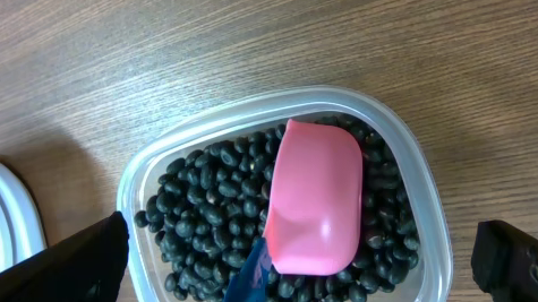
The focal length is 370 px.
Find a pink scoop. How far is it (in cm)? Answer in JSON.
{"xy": [314, 215], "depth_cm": 15.6}
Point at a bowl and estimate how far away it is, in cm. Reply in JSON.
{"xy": [246, 115], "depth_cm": 17.5}
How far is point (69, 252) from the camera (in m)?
0.072
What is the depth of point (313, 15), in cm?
23.3
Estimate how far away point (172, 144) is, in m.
0.194
